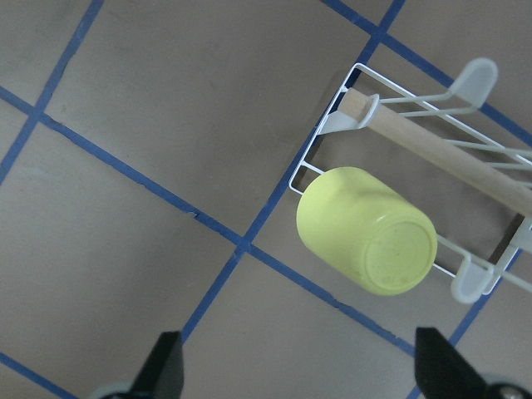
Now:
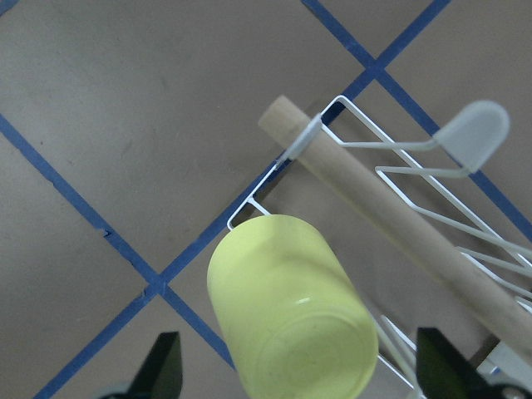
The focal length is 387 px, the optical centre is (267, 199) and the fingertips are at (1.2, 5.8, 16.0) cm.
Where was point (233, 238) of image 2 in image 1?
[313, 191]
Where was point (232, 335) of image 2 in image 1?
[341, 249]
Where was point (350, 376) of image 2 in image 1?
[422, 258]
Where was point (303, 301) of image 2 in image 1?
[384, 216]
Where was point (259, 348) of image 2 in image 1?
[364, 251]
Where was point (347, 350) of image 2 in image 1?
[418, 242]
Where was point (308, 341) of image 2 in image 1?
[393, 240]
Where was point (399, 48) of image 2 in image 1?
[395, 12]
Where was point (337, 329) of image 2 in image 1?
[410, 229]
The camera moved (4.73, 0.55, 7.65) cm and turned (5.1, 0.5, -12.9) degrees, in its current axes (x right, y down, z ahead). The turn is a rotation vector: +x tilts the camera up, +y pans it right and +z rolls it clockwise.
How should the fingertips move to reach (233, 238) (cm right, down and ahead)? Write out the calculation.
In image 1: (313, 191)
Lens distortion: small
Without the rotation = (313, 191) rotated by (-5.1, -0.5, 12.9) degrees = (307, 235)
Disparity in x = 307 - 233 = 74 px
Pixels from centre = 307 - 267 = 40 px
Depth = (focal length * move right - pixels from centre * move ahead) / disparity = (387 * 4.73 - 40 * 7.65) / 74 = (1830.51 - 306) / 74 = 1524.51 / 74 = 20.6 cm
Right of the camera = (x - centre x) * depth / focal length = (233 - 267) * 20.6 / 387 = -1.8 cm
Down from the camera = (y - centre y) * depth / focal length = (238 - 199) * 20.6 / 387 = 2.1 cm
Offset = (right, down, depth) - fingertips = (-1.8, 2.1, 20.6) - (1.2, 5.8, 16.0) = (-3.0, -3.7, 4.6) cm
Between the fingers? no
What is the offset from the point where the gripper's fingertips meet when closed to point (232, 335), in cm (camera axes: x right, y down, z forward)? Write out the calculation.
In image 1: (341, 249)
Lens distortion: small
Without the rotation = (341, 249) rotated by (-5.1, -0.5, 12.9) degrees = (322, 299)
Disparity in x = 322 - 232 = 90 px
Pixels from centre = 322 - 267 = 55 px
Depth = (focal length * move right - pixels from centre * move ahead) / disparity = (387 * 4.73 - 55 * 7.65) / 90 = (1830.51 - 420.75) / 90 = 1409.76 / 90 = 15.7 cm
Right of the camera = (x - centre x) * depth / focal length = (232 - 267) * 15.7 / 387 = -1.4 cm
Down from the camera = (y - centre y) * depth / focal length = (335 - 199) * 15.7 / 387 = 5.5 cm
Offset = (right, down, depth) - fingertips = (-1.4, 5.5, 15.7) - (1.2, 5.8, 16.0) = (-2.6, -0.3, -0.3) cm
Between the fingers? maybe
